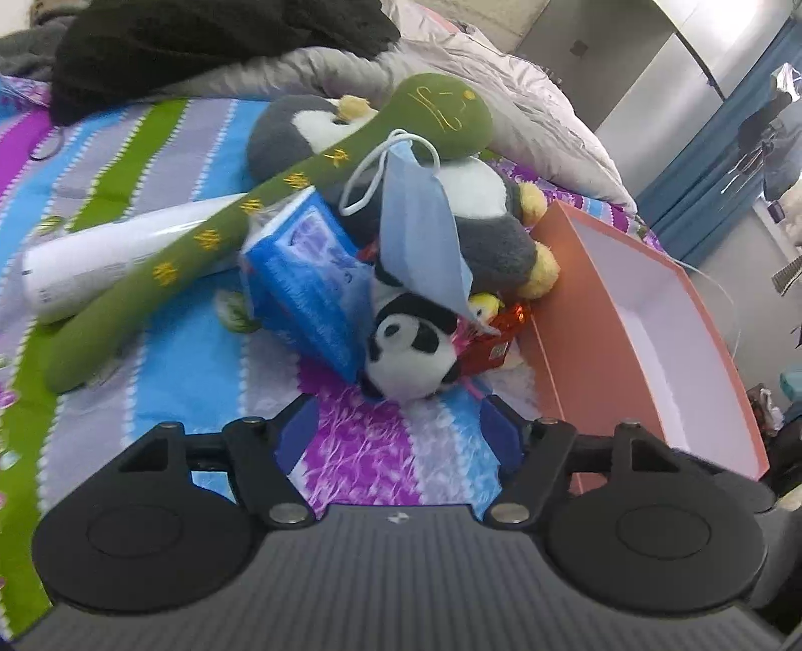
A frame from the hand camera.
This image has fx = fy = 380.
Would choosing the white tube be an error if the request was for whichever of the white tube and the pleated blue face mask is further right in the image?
yes
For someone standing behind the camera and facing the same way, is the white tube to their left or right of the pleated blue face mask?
left
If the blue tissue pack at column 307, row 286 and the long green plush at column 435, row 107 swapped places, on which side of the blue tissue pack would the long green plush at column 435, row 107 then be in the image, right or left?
left
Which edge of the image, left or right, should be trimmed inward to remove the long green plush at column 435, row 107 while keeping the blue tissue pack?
right
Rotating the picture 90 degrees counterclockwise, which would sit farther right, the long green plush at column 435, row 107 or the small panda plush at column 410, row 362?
the small panda plush
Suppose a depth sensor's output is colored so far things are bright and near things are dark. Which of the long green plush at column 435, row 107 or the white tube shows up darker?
the white tube
